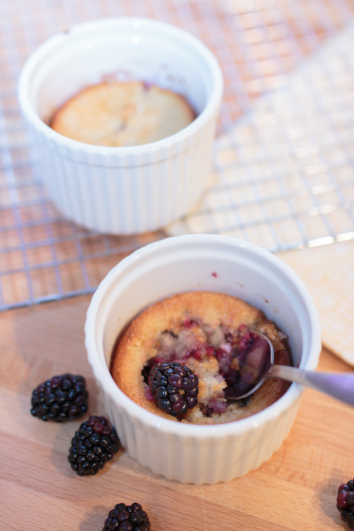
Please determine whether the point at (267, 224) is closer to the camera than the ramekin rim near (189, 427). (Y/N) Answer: N
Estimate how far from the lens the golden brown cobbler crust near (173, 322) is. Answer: Somewhere near 369 mm.
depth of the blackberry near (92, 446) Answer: Looks like 341 mm.
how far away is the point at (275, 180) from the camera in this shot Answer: Close to 458 mm.
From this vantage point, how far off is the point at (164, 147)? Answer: Its depth is about 387 mm.
